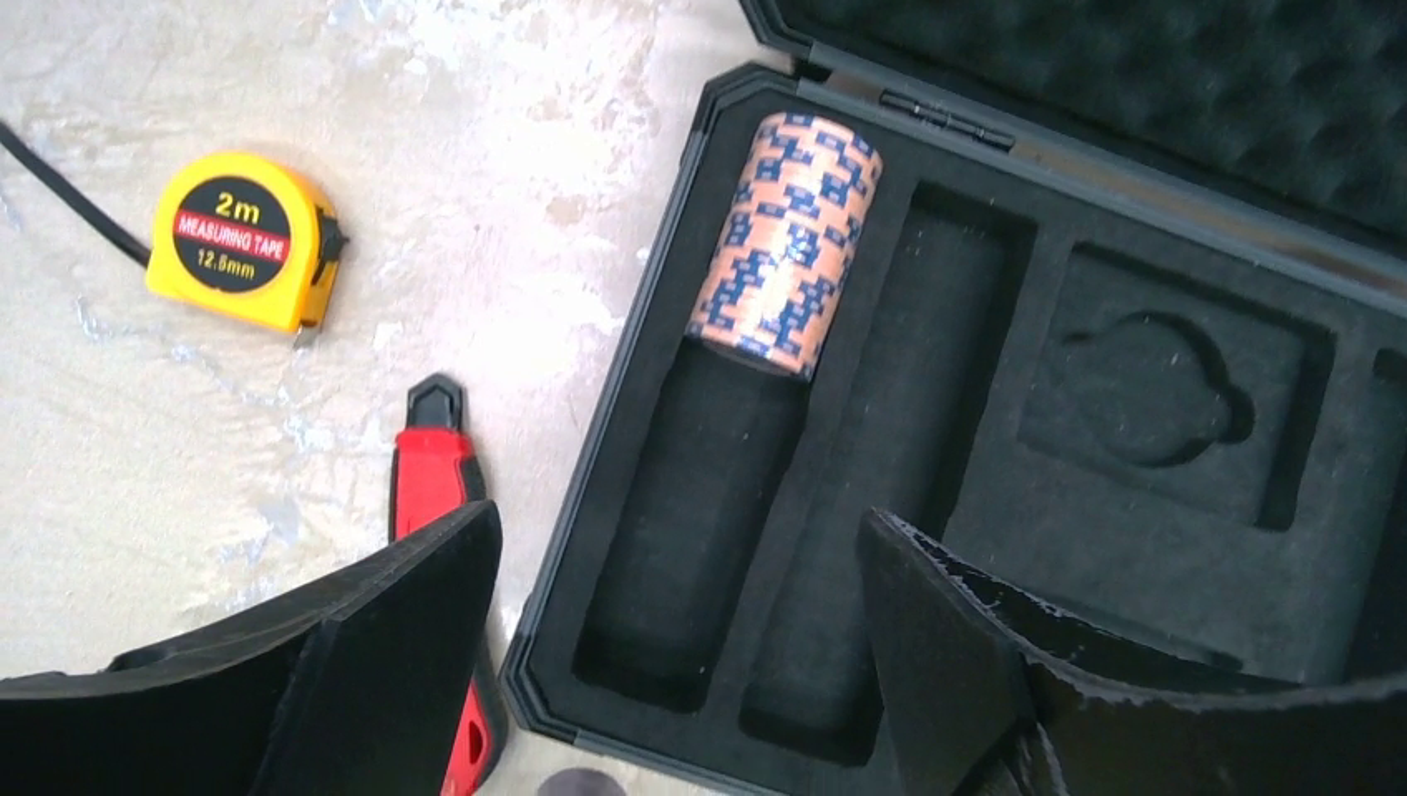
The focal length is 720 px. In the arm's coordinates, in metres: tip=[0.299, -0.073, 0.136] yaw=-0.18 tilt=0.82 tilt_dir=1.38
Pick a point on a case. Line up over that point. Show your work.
Case: pixel (1105, 390)
Where the gripper would land: (684, 475)
Gap right in the image: about 0.139 m
Gap up in the image: about 0.027 m
Image right, in the arm's axes = (cos(yaw), sin(yaw)) = (cos(-0.18), sin(-0.18)) = (0.984, -0.179)
Image up, in the arm's axes = (-sin(yaw), cos(yaw)) = (0.179, 0.984)
Move = gap right * image right + gap up * image up = 0.139 * (0.984, -0.179) + 0.027 * (0.179, 0.984) = (0.142, 0.002) m
New position = tip + move = (0.299, -0.073) + (0.142, 0.002) = (0.441, -0.071) m
Length of the move = sqrt(0.142^2 + 0.002^2) = 0.142 m
Lined up before the move (within 0.02 m)? 0.142 >= 0.02, so no
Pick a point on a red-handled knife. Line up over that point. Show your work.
Red-handled knife: pixel (437, 476)
Where the gripper would land: (684, 475)
Gap right in the image: about -0.089 m
Gap up in the image: about -0.005 m
Image right, in the arm's axes = (cos(yaw), sin(yaw)) = (cos(-0.18), sin(-0.18)) = (0.984, -0.179)
Image up, in the arm's axes = (-sin(yaw), cos(yaw)) = (0.179, 0.984)
Move = gap right * image right + gap up * image up = -0.089 * (0.984, -0.179) + (-0.005) * (0.179, 0.984) = (-0.088, 0.011) m
New position = tip + move = (0.299, -0.073) + (-0.088, 0.011) = (0.211, -0.062) m
Length of the move = sqrt((-0.088)^2 + 0.011^2) = 0.089 m
Lined up before the move (within 0.02 m)? 0.089 >= 0.02, so no
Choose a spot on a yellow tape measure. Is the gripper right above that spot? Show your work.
Yellow tape measure: pixel (246, 232)
Where the gripper would land: (684, 475)
Gap right in the image: about -0.152 m
Gap up in the image: about 0.079 m
Image right, in the arm's axes = (cos(yaw), sin(yaw)) = (cos(-0.18), sin(-0.18)) = (0.984, -0.179)
Image up, in the arm's axes = (-sin(yaw), cos(yaw)) = (0.179, 0.984)
Move = gap right * image right + gap up * image up = -0.152 * (0.984, -0.179) + 0.079 * (0.179, 0.984) = (-0.135, 0.105) m
New position = tip + move = (0.299, -0.073) + (-0.135, 0.105) = (0.164, 0.032) m
Length of the move = sqrt((-0.135)^2 + 0.105^2) = 0.171 m
Lined up (within 0.02 m)? 0.171 >= 0.02, so no
